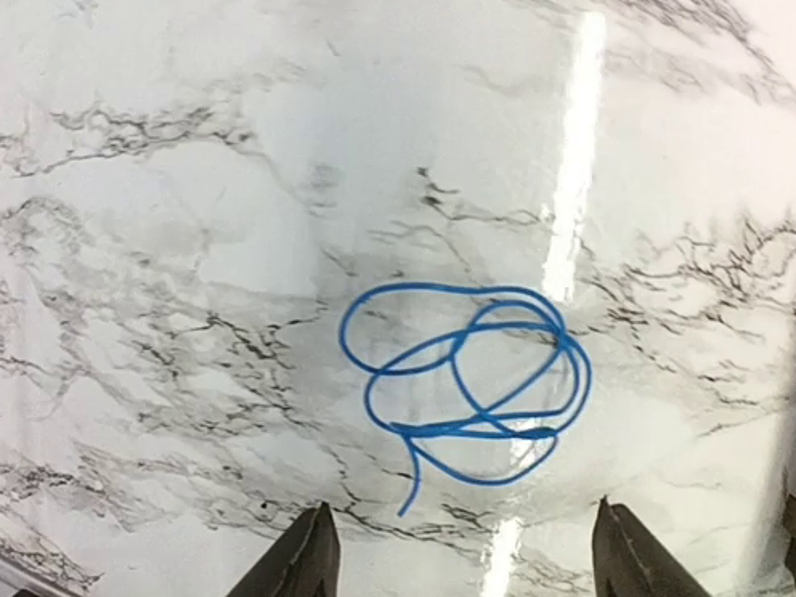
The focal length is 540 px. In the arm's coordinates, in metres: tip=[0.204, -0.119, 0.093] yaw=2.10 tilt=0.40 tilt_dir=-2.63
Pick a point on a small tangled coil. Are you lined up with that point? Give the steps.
Small tangled coil: at (491, 422)
Where the gripper would land: (465, 401)
Error right in the picture: about 0.009 m
Error up in the picture: about -0.008 m
Picture right, in the arm's axes = (cos(yaw), sin(yaw)) = (cos(2.10), sin(2.10)) = (-0.505, 0.863)
Picture up, in the arm's axes = (-sin(yaw), cos(yaw)) = (-0.863, -0.505)
Move = error right * picture right + error up * picture up = 0.009 * (-0.505, 0.863) + (-0.008) * (-0.863, -0.505) = (0.002, 0.012) m
New position = tip + move = (0.204, -0.119) + (0.002, 0.012) = (0.206, -0.107) m
Distance to move = sqrt(0.002^2 + 0.012^2) = 0.012 m
Lined up (within 0.02 m)? 0.012 < 0.02, so yes
